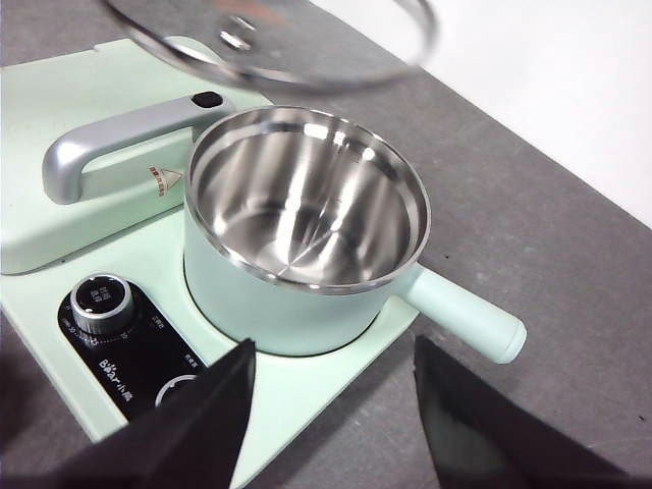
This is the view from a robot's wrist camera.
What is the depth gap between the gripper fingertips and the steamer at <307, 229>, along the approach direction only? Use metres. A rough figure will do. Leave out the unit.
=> 0.24
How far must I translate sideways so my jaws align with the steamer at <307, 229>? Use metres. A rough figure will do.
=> 0.02 left
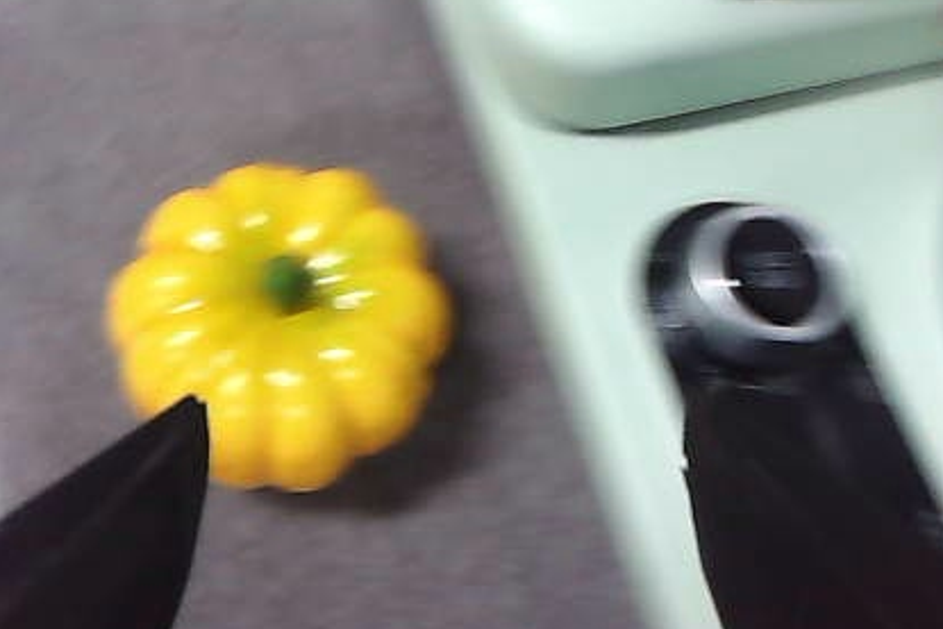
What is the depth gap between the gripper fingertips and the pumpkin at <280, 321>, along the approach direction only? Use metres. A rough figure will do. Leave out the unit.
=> 0.11
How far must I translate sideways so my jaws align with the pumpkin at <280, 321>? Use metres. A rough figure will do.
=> 0.04 left
